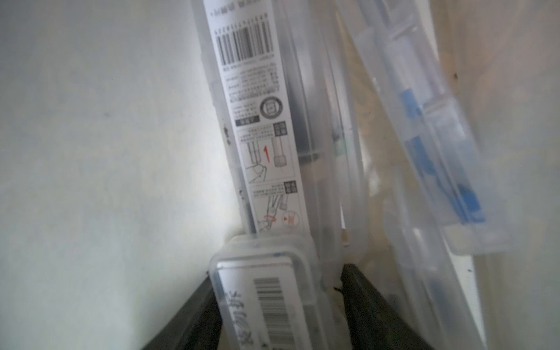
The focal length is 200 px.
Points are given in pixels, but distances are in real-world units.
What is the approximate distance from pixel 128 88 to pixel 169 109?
0.57 inches

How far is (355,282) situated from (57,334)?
0.106 metres

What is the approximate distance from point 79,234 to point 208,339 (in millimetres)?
60

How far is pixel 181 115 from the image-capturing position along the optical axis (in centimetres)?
8.6

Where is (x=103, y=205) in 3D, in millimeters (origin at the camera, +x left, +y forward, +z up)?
(64, 70, -11)

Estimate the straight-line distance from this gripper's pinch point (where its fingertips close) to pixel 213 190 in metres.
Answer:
0.054

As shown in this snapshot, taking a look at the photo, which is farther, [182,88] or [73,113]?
[182,88]

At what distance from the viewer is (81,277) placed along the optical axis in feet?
0.222

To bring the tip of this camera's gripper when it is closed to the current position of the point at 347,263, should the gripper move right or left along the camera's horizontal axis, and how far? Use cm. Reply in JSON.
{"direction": "right", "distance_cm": 3.1}

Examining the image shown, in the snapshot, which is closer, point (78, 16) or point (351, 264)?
point (78, 16)

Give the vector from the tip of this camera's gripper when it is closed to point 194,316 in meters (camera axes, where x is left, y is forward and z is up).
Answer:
(0.030, -0.028, 0.005)

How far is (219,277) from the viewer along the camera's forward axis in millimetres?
75

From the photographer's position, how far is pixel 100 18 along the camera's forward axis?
6.9 centimetres

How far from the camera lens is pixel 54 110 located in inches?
2.43

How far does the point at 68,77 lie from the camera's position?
0.064m

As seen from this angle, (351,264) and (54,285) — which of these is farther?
(351,264)

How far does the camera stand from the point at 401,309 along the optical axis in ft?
0.304

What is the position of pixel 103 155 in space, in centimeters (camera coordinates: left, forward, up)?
(6.3, 6.9, 0.6)

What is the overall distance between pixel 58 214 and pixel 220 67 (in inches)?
2.88

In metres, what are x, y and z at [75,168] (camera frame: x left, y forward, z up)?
(0.068, 0.065, 0.001)

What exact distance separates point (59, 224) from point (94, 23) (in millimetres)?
64

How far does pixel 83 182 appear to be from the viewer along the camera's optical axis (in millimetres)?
66

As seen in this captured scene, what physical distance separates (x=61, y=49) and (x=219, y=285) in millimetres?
91

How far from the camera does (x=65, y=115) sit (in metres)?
0.063
